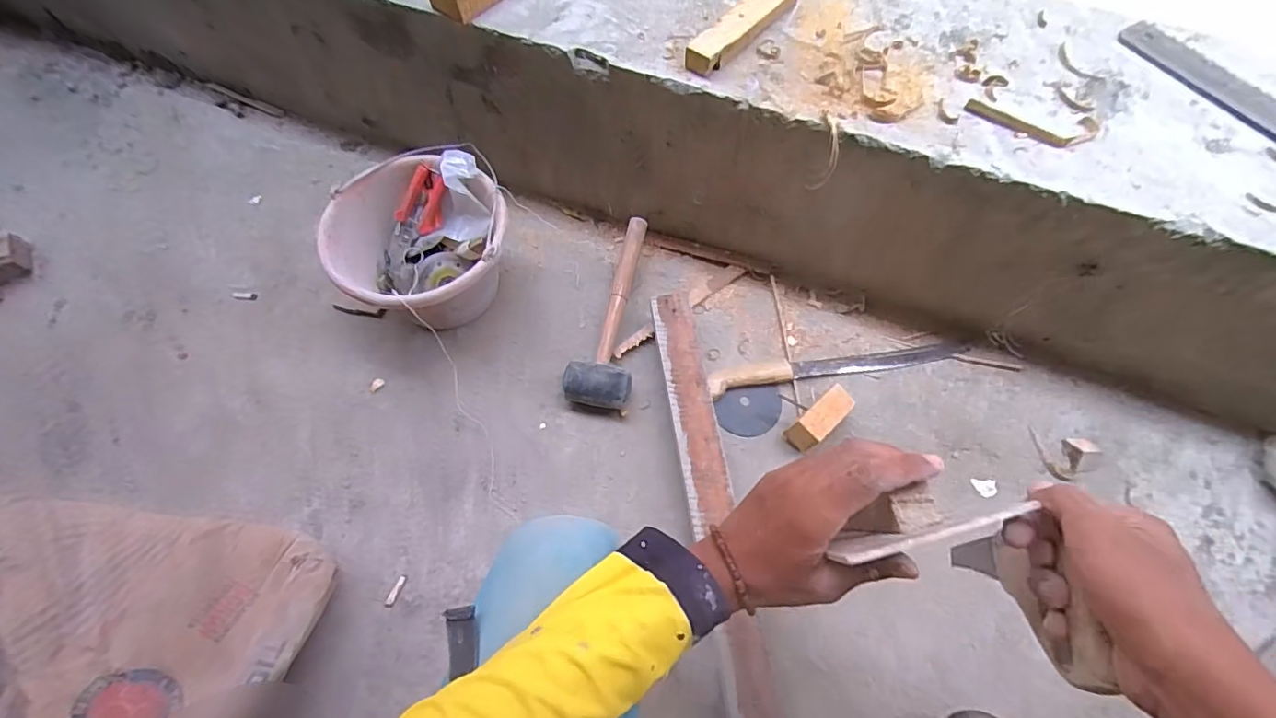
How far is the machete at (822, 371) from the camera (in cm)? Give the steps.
Opposite edges: (708, 390), (969, 345)
Physical size: about 38.8 cm
Size in the image = sqrt((969 - 708)^2 + (390 - 345)^2) = 265 px
Focal length: about 540 px
Depth = focal length * physical size / size in the image = 540 * 38.8 / 265 = 79.1 cm
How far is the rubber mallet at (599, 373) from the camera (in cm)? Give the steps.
Opposite edges: (631, 218), (613, 411)
Physical size: about 29.1 cm
Size in the image = sqrt((631 - 613)^2 + (411 - 218)^2) = 194 px
Depth = focal length * physical size / size in the image = 540 * 29.1 / 194 = 81.0 cm
